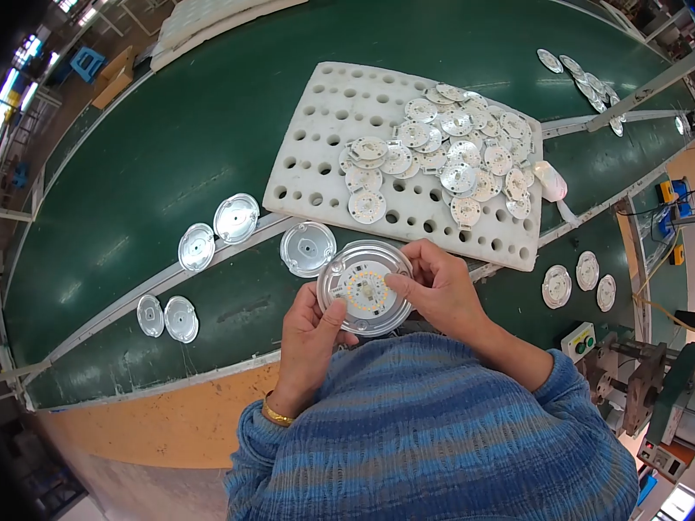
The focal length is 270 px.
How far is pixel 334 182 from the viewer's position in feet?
1.550

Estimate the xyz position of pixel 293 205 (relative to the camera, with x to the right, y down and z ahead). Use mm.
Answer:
(-100, -101, 477)

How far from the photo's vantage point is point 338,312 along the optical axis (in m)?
0.282

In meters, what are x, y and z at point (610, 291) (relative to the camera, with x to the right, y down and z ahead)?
(0.789, 0.095, 0.504)

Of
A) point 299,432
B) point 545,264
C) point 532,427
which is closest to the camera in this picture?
point 532,427

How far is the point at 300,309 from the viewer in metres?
0.278

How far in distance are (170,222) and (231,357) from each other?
0.347 m

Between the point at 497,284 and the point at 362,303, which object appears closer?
the point at 362,303

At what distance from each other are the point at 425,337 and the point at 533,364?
5.92 inches

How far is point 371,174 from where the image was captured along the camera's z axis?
0.463 m

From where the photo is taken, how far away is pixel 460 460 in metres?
0.143

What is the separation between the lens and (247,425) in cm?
26.4

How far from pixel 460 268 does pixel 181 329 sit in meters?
0.600

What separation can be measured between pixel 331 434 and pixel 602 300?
0.822 meters

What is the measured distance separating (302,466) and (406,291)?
0.657 ft

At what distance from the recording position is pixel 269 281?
52.2 cm

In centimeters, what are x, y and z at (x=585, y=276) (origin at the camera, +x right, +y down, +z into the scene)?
(64.7, 4.5, 51.2)

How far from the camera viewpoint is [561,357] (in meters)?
0.244

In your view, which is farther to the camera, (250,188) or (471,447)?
(250,188)

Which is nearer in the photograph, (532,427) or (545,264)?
(532,427)

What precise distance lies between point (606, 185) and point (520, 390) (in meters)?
0.754

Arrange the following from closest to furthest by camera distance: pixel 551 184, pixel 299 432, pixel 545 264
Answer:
pixel 299 432, pixel 551 184, pixel 545 264

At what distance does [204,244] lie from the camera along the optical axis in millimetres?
523
